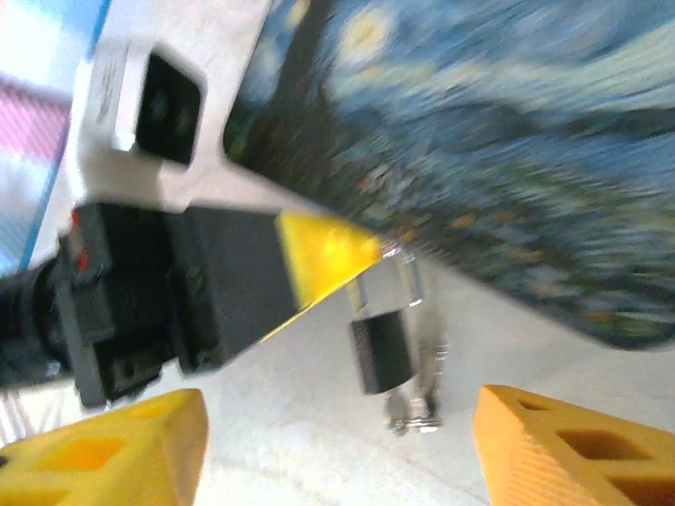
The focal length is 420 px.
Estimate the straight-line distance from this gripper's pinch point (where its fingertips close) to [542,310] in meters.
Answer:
0.053

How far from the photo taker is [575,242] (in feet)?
0.312

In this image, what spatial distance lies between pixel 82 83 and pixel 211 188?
15.6cm

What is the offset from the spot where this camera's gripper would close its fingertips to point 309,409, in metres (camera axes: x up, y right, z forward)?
(-0.049, -0.014, 0.132)

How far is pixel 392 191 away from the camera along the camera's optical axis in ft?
0.422

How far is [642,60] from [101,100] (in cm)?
16.6

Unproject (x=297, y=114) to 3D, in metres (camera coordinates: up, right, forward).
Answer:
(0.053, -0.013, 0.157)

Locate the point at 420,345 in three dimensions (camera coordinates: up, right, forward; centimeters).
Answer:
(-4.2, 4.1, 19.2)

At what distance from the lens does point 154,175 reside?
184 mm

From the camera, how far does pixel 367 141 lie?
13.6 centimetres

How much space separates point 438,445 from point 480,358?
0.141ft

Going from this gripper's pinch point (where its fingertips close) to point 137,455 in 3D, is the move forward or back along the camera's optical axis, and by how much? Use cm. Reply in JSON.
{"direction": "back", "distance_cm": 2.7}

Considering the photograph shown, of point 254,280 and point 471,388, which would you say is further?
point 471,388

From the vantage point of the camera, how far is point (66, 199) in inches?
18.95

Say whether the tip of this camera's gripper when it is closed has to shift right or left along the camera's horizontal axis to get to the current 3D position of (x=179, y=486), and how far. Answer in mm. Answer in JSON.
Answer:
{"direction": "left", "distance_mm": 32}

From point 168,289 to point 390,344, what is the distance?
0.285 ft

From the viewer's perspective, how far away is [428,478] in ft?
0.592

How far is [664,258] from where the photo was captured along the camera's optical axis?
8.4 cm

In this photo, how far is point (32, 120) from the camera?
0.536m

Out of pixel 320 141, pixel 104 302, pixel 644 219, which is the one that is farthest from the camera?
pixel 320 141

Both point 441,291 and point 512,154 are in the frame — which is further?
point 441,291

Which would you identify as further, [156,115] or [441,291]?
[441,291]

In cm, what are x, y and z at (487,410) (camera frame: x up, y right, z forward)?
(-3.3, 3.3, 8.7)

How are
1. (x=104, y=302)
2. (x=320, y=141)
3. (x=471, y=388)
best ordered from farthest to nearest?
1. (x=471, y=388)
2. (x=320, y=141)
3. (x=104, y=302)

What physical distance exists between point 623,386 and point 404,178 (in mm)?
107

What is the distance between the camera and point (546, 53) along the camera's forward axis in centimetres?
10.5

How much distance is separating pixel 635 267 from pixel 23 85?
0.661 metres
